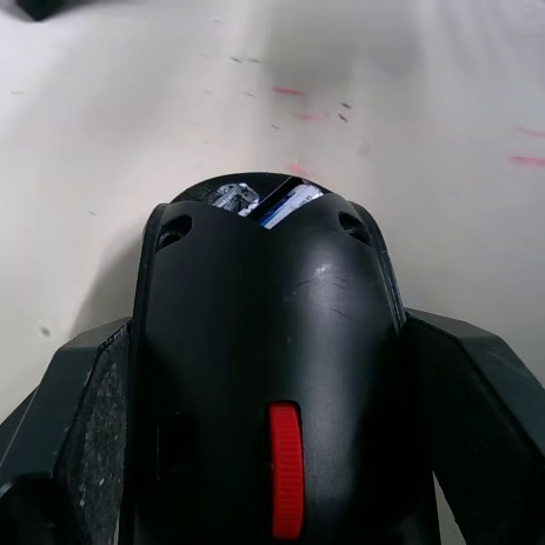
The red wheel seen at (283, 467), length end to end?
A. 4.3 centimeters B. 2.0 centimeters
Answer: B.
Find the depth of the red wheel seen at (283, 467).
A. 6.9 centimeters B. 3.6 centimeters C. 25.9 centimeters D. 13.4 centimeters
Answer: A.
